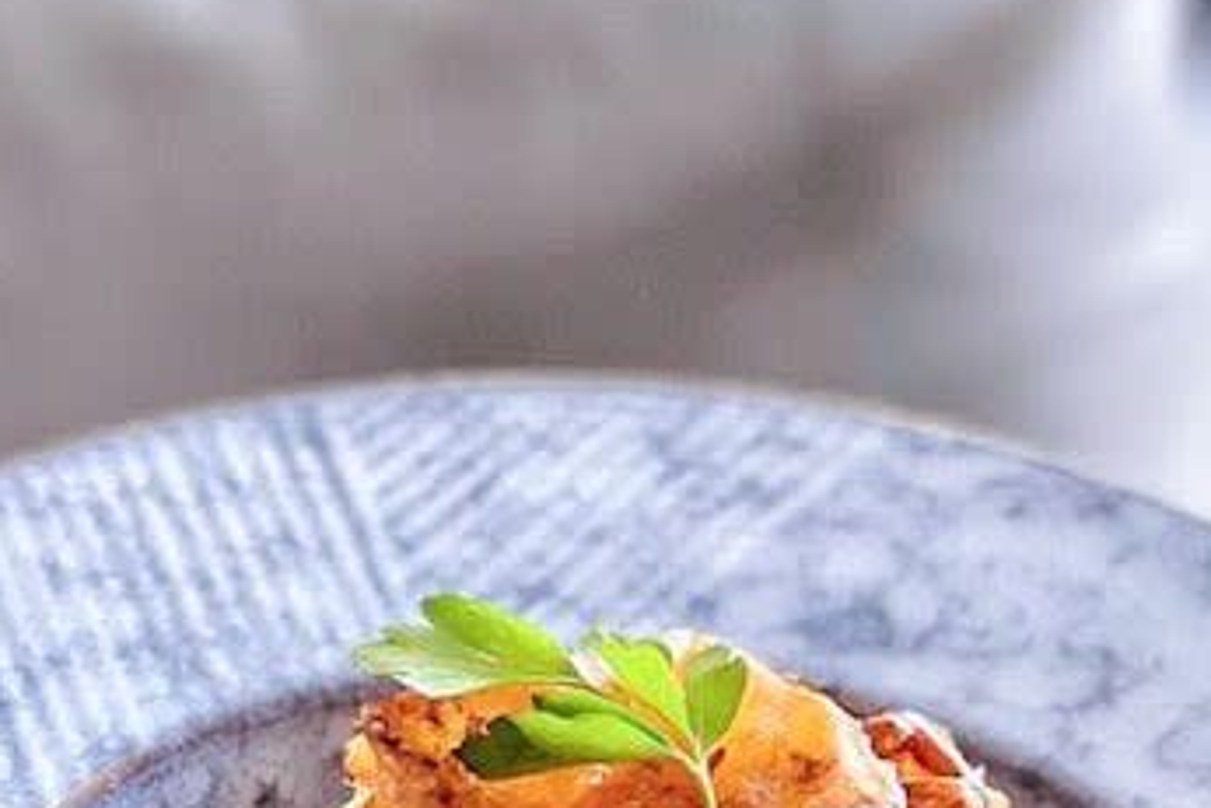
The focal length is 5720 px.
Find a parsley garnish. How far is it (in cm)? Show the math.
Position in the image: (568, 694)
Edge pixels: (355, 648), (729, 729)
Size in the image = √((729 − 355)² + (729 − 648)²) = 383 px
Actual size ≈ 4.9 cm
Depth = focal length × actual size / size in the image = 5720 × 4.9 / 383 = 73.2 cm
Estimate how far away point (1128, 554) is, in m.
0.835
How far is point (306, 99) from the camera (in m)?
1.160
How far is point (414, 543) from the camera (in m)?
0.830
